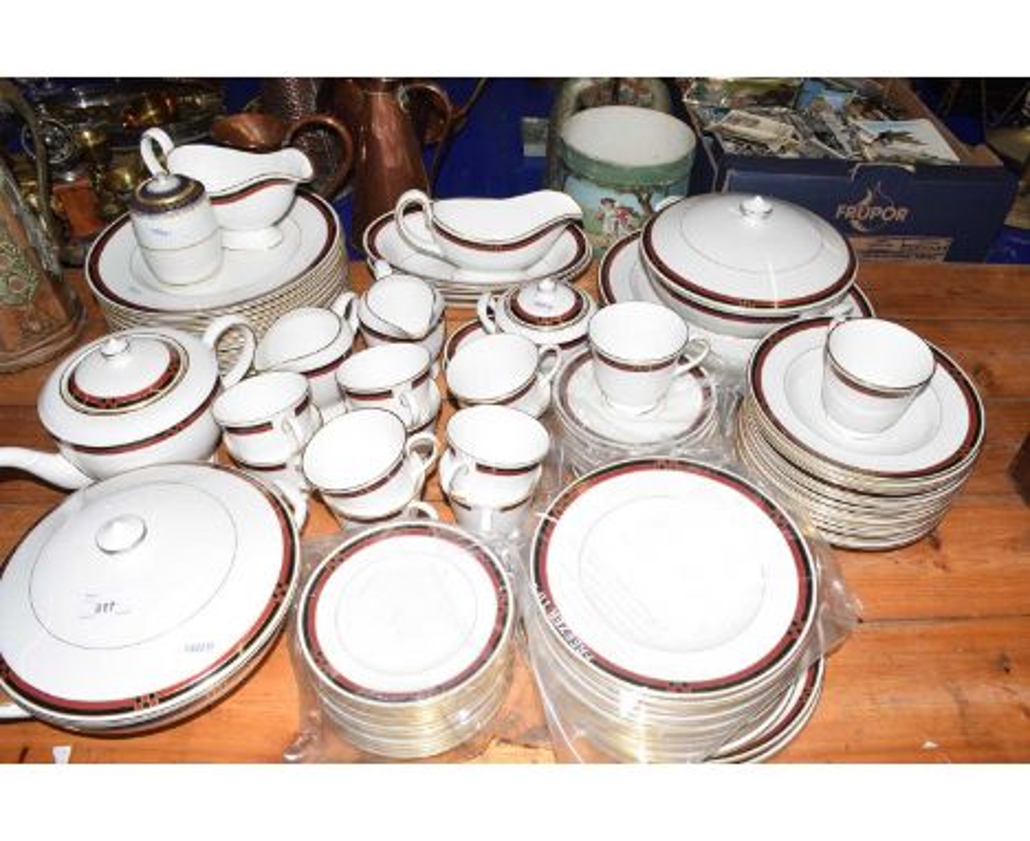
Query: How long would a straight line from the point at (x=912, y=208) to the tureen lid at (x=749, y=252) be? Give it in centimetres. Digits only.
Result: 38
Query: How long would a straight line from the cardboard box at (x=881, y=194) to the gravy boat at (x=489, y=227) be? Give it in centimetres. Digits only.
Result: 48
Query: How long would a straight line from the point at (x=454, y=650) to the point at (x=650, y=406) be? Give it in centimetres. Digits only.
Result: 32
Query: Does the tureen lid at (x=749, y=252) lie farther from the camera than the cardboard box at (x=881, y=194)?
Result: no
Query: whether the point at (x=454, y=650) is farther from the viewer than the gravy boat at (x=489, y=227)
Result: no
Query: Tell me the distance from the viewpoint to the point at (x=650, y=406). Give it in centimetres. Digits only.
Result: 114
